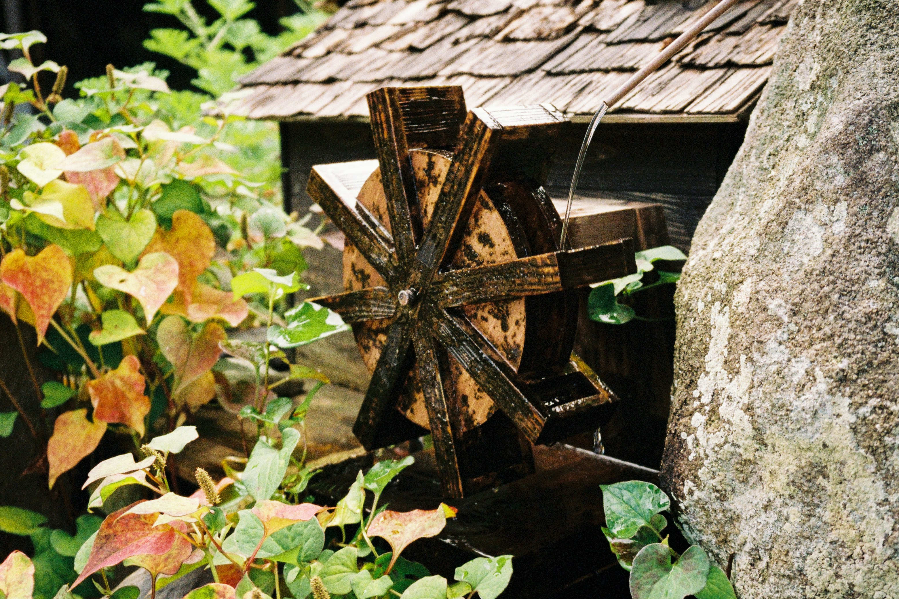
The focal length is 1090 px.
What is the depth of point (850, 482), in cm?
62.4
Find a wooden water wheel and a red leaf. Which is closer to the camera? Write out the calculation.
Wooden water wheel: at (462, 283), depth ~ 77.9 cm
Red leaf: at (130, 541), depth ~ 68.0 cm
Compare the depths: 68.0 < 77.9
Closer to the camera: red leaf
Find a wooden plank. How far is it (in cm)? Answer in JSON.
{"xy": [535, 274], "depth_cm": 73.3}
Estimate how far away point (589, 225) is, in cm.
87.6
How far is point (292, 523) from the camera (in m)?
0.70
